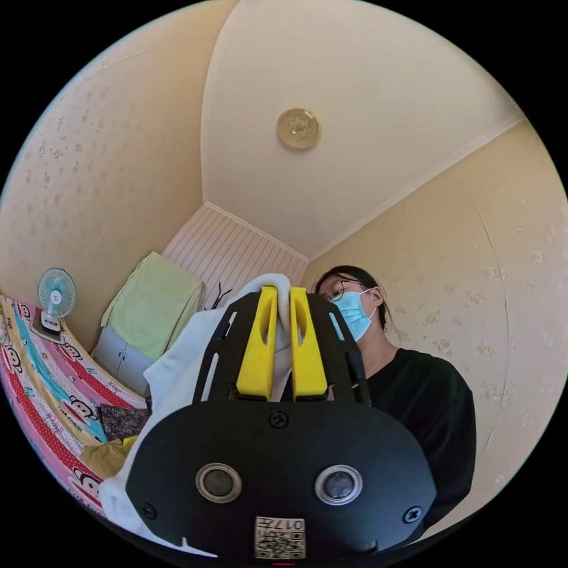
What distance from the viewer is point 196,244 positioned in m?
2.253

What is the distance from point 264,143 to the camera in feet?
4.319

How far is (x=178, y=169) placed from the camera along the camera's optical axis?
142.5 cm

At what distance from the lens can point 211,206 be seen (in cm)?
246.2

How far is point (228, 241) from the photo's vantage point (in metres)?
2.466

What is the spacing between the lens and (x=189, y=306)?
1.850 metres

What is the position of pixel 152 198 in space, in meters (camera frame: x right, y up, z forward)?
(-1.513, 1.040, 1.333)

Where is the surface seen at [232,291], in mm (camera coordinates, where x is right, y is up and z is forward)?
(-753, -10, 2254)

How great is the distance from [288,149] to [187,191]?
4.991ft

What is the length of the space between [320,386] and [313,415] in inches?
0.64

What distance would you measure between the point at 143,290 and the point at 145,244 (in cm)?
58.7

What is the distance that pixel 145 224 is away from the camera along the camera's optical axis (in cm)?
145.1

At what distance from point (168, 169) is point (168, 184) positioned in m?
0.200

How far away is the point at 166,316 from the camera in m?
1.666

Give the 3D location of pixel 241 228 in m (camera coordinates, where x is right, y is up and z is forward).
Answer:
(-0.764, 1.038, 2.619)

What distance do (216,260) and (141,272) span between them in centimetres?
108.4

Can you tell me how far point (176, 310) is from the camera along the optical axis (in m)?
1.750
